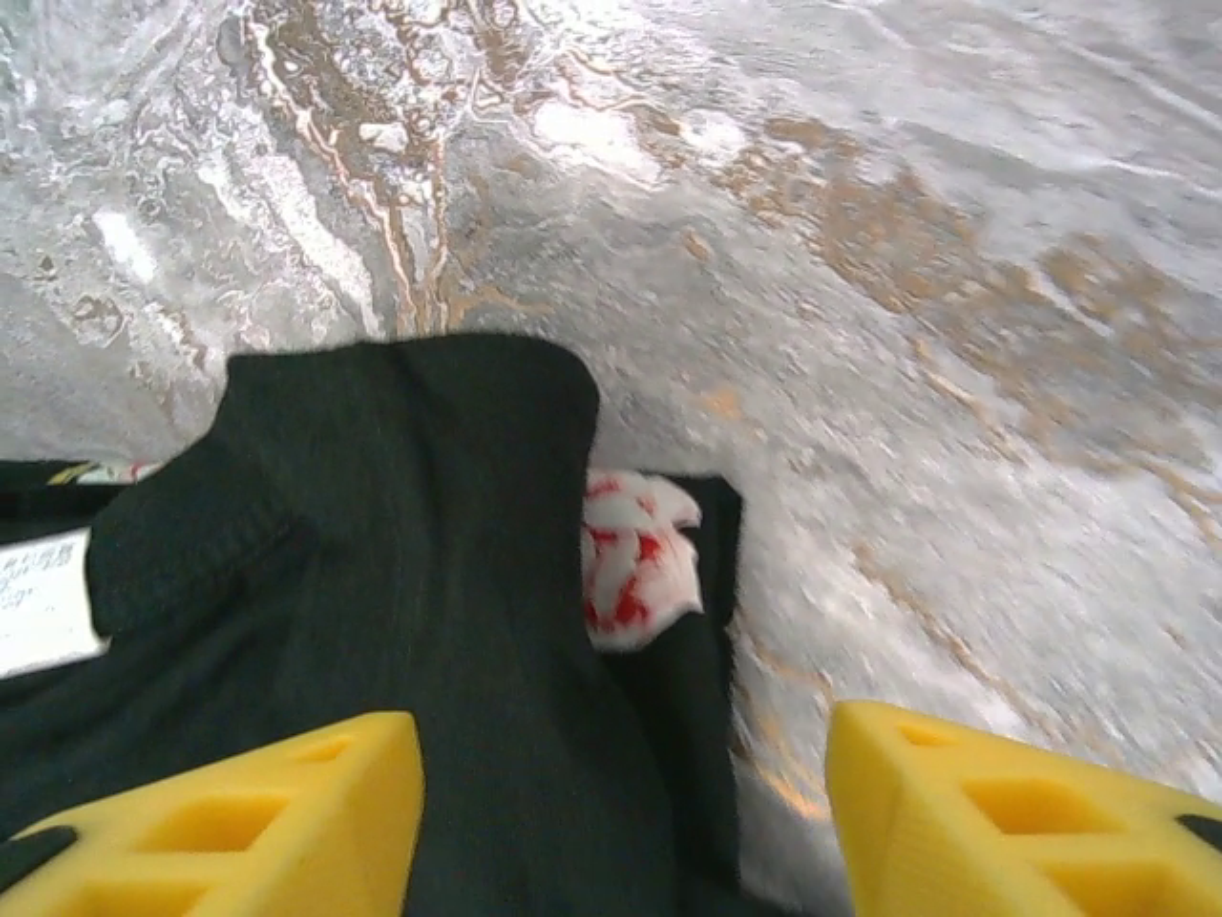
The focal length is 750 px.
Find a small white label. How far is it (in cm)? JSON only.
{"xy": [44, 591], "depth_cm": 16.0}
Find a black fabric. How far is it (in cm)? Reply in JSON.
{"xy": [358, 549], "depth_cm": 14.1}
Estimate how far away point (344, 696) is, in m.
0.14
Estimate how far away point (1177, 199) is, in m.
0.15
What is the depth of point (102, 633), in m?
0.16
